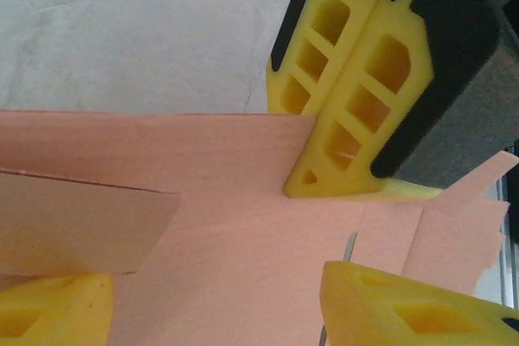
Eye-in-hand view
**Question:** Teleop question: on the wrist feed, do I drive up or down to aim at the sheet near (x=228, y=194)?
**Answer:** Up.

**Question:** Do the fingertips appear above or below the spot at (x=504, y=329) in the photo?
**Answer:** Above.

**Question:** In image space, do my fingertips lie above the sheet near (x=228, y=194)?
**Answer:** No.

